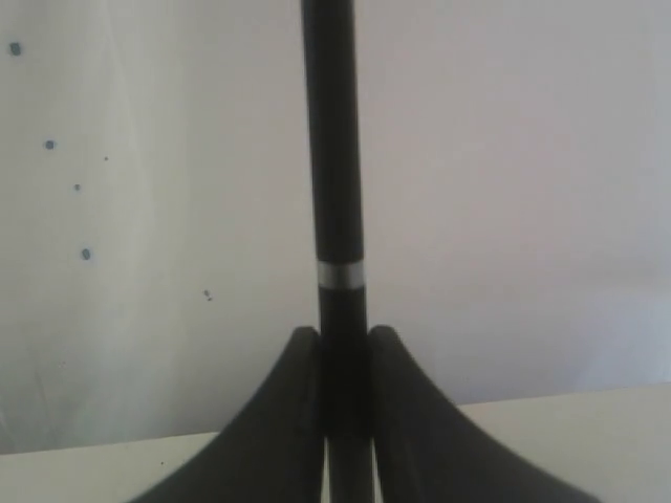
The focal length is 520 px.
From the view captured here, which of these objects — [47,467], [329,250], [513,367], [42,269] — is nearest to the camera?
[329,250]

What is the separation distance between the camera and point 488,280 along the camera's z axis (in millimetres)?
518

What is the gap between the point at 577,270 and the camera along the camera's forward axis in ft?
1.709

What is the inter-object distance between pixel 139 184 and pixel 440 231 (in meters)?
0.283

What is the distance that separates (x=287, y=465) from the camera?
0.223 feet

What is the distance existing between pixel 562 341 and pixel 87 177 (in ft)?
1.621

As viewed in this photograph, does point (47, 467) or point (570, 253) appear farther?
point (570, 253)

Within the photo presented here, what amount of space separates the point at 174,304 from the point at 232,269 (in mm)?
67

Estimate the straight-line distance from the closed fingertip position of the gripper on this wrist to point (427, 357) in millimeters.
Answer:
443

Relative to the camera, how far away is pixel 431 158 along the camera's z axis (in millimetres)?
476

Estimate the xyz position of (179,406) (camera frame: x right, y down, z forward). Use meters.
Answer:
(-0.158, 0.182, 0.533)

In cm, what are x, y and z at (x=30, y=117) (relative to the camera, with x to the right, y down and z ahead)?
(-26.3, -9.6, 45.3)

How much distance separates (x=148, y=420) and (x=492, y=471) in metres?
0.544

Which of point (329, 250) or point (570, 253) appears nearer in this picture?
point (329, 250)

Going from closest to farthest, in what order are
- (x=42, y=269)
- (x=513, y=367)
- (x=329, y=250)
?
(x=329, y=250) < (x=42, y=269) < (x=513, y=367)

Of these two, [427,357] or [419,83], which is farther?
[427,357]

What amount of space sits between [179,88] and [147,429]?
34.6cm

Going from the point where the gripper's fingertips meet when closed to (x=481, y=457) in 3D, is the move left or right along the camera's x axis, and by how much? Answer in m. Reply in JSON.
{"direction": "right", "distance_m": 0.018}

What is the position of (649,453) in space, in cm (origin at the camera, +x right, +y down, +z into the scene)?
(23.4, 16.7, 38.7)

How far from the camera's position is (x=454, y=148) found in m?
0.475

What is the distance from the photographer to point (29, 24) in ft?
1.407

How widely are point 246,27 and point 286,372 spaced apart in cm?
39.3

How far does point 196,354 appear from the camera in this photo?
0.519m

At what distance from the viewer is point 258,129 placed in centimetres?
45.8

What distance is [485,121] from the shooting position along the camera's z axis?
1.538ft

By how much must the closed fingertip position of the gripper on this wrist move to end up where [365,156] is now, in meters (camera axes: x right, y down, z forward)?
(0.027, -0.100, 0.351)

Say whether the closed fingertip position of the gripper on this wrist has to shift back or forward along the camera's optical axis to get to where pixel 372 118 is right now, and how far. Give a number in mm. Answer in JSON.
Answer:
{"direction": "forward", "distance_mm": 341}
